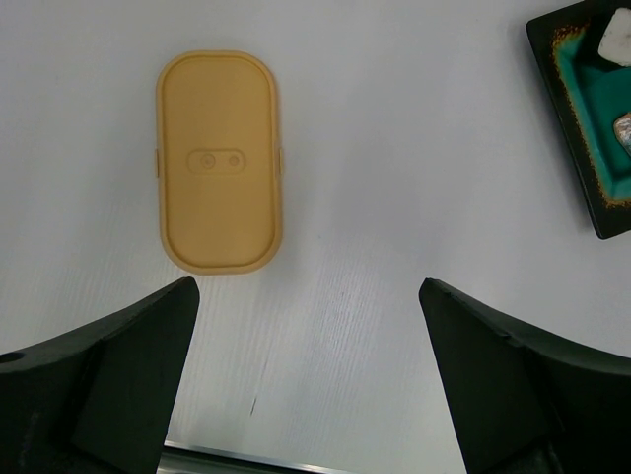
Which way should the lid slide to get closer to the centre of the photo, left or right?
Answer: right
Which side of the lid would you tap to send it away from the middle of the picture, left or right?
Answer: right
